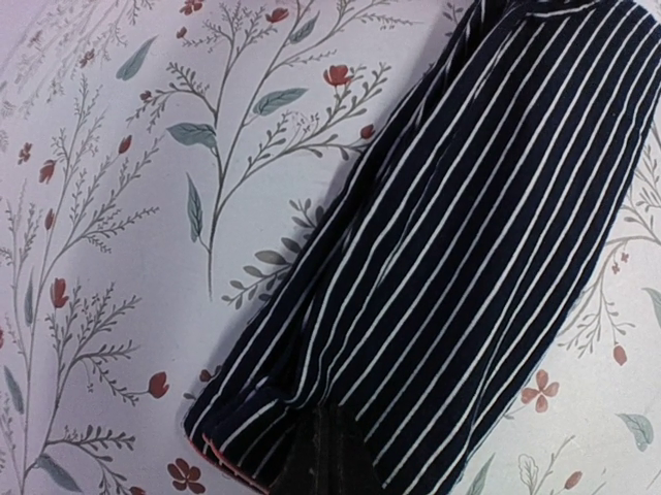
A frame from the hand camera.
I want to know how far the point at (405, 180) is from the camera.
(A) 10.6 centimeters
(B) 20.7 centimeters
A

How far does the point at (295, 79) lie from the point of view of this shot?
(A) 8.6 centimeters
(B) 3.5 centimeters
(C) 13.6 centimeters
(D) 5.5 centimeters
C

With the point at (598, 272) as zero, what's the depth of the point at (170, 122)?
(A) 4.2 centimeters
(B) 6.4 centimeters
A

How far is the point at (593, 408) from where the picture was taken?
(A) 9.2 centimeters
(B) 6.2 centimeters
A

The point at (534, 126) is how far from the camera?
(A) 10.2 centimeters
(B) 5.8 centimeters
A

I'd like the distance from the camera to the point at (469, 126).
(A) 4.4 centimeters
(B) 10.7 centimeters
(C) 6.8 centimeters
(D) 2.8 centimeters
B

